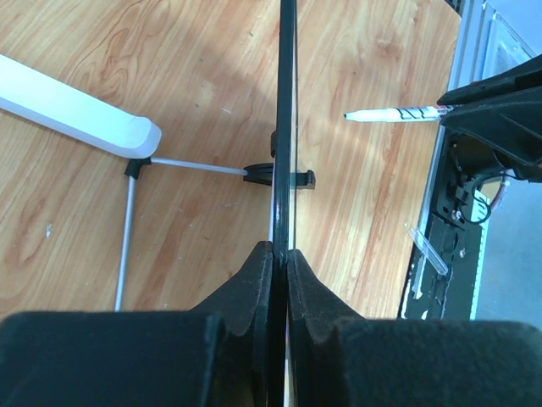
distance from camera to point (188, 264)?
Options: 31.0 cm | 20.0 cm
31.0 cm
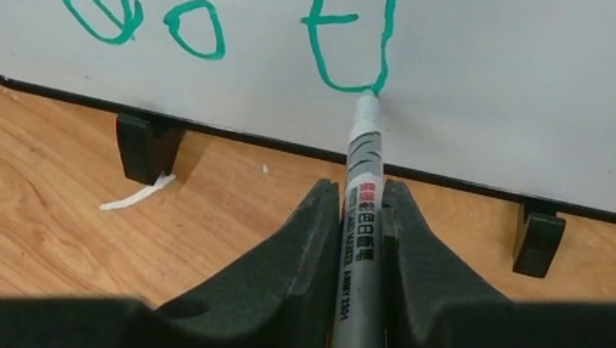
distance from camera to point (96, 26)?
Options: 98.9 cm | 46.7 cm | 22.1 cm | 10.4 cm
22.1 cm
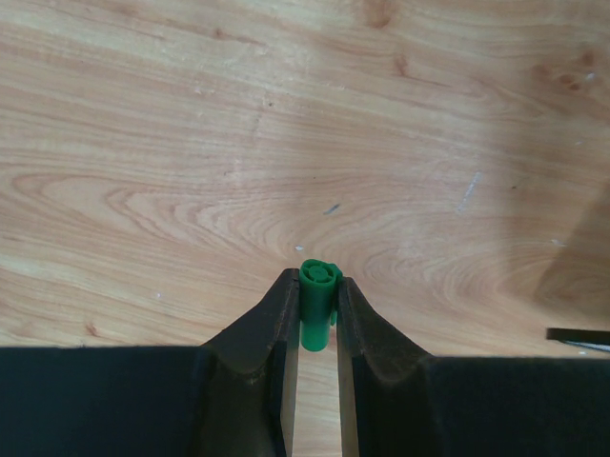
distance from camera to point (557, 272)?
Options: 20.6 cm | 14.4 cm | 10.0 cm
20.6 cm
